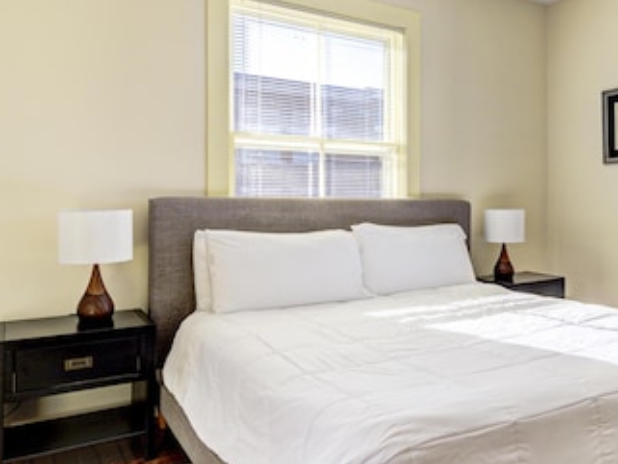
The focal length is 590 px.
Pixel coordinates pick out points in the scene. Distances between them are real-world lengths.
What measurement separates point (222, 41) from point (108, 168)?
3.21 ft

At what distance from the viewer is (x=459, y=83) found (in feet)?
14.4

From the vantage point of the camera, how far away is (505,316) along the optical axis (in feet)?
8.74

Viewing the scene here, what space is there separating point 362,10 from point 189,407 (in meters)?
2.77

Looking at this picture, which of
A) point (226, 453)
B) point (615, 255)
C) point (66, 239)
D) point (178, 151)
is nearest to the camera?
point (226, 453)

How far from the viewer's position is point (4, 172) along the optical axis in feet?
10.6

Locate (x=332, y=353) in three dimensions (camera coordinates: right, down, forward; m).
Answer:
(0.09, 0.45, 2.17)

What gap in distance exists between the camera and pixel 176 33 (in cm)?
354

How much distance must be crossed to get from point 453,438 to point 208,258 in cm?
206

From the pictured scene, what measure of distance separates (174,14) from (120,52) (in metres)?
0.38

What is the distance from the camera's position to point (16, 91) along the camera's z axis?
10.6 feet

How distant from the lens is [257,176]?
12.5 ft

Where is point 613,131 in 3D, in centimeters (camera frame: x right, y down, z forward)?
(233, -77, 420)

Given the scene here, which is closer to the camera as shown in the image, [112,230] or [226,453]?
[226,453]

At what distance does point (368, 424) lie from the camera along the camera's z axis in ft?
4.77

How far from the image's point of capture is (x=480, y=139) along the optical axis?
14.7 ft

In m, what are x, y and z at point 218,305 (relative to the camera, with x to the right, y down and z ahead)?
(-0.43, 0.37, 3.11)

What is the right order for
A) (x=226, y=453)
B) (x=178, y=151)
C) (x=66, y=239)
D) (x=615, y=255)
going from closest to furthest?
1. (x=226, y=453)
2. (x=66, y=239)
3. (x=178, y=151)
4. (x=615, y=255)

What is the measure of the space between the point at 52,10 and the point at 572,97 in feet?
11.9

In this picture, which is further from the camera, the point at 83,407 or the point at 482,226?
the point at 482,226

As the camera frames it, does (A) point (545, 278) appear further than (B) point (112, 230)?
Yes

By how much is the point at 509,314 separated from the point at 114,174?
219 cm

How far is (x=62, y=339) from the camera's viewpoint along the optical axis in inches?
111
